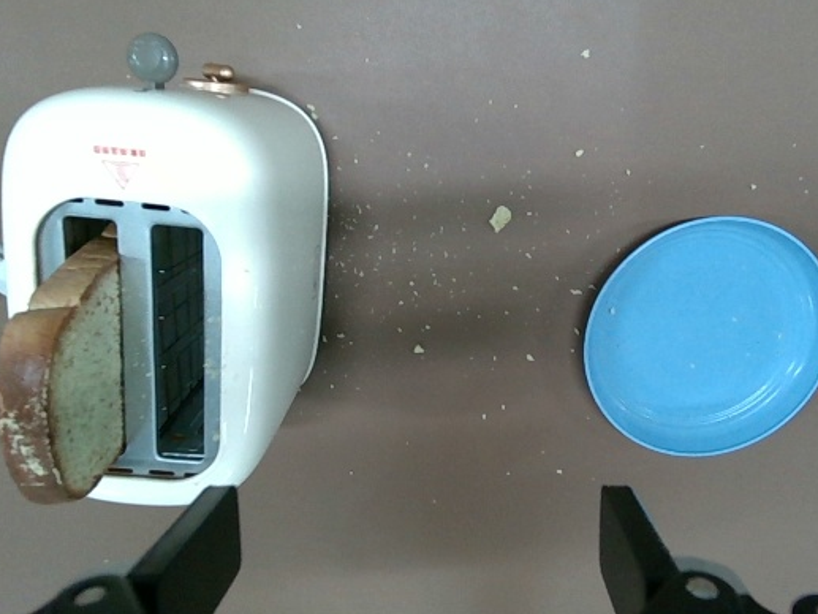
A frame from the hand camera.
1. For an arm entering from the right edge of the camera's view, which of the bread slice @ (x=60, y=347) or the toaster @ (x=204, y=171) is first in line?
the toaster
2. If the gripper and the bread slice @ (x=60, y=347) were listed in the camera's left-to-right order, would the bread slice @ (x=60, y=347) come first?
yes
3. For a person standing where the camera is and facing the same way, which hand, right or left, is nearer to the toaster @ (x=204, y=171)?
left
